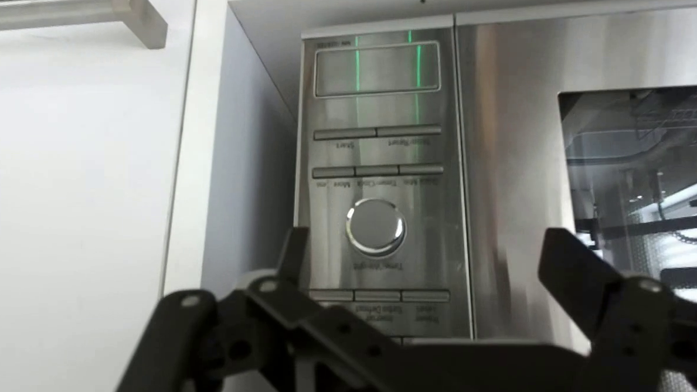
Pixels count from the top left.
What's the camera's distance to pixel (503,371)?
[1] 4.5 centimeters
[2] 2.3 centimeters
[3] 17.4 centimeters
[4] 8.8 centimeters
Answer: 4
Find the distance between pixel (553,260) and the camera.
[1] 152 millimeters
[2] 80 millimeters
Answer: 1
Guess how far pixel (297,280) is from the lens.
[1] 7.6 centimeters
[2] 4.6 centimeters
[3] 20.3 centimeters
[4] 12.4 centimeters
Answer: 4
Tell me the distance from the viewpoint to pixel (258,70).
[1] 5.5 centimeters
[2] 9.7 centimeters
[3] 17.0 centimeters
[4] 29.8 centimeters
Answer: 4
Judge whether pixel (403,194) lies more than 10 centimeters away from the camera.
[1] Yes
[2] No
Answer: 1
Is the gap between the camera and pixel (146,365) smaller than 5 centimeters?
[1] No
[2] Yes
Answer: 1
